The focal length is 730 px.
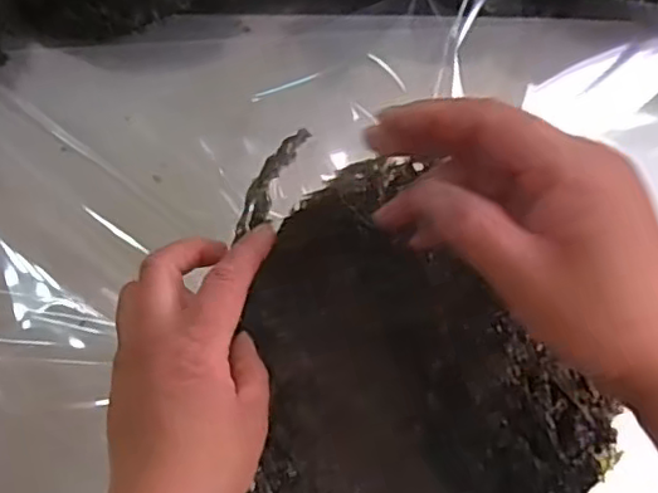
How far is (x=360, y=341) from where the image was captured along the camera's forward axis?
37.4 cm

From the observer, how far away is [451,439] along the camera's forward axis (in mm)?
360

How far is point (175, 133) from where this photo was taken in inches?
18.91

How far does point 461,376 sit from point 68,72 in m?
0.327

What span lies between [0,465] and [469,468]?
24.7 cm

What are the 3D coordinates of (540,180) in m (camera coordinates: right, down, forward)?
(0.071, -0.022, 0.271)

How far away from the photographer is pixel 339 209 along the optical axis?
377 mm

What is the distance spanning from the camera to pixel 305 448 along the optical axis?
0.349 meters

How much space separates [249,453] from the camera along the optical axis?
31.3 cm

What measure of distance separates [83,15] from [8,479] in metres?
0.300

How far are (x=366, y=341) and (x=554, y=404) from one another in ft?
0.300

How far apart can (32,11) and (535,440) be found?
396 mm

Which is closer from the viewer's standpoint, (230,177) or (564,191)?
(564,191)

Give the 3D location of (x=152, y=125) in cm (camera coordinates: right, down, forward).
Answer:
(-11.8, -8.1, 47.4)

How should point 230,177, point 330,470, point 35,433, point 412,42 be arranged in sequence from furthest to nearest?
point 412,42
point 230,177
point 35,433
point 330,470

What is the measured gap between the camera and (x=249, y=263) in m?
0.329

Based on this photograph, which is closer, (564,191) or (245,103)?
(564,191)

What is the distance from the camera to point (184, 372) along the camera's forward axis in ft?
0.977

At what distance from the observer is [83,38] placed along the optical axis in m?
0.471

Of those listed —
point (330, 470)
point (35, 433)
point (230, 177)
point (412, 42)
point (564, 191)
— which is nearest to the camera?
point (564, 191)

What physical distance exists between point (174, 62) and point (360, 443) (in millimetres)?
304

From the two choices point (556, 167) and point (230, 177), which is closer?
point (556, 167)

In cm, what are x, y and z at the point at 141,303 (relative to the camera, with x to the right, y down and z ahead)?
(-8.7, 2.6, 32.5)
